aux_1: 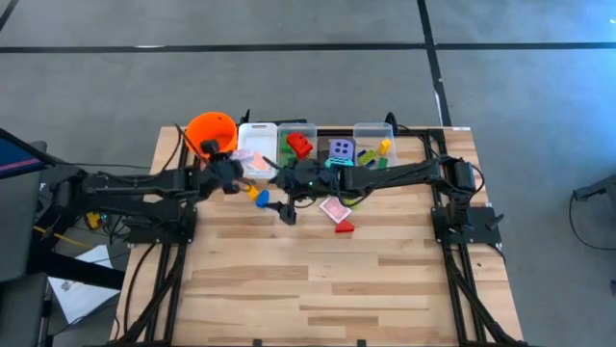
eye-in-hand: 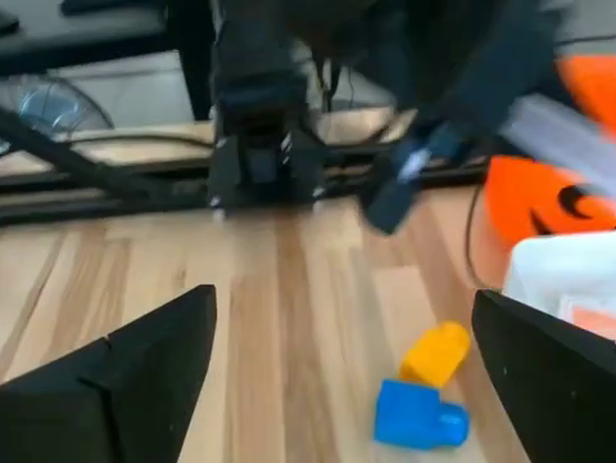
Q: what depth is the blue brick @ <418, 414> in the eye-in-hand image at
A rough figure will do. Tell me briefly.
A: Somewhere near 27 centimeters.
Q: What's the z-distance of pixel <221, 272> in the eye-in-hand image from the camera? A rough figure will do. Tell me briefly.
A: About 40 centimeters from the camera.
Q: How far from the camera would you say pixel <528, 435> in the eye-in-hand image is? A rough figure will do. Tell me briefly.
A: Around 8 centimeters.
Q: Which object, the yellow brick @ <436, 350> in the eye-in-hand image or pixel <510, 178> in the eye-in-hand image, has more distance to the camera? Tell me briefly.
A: It's pixel <510, 178> in the eye-in-hand image.
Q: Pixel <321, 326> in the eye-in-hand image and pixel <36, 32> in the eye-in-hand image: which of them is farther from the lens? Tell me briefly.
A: I think pixel <36, 32> in the eye-in-hand image.
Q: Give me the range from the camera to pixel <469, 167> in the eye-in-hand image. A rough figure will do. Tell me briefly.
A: It's 47 centimeters away.
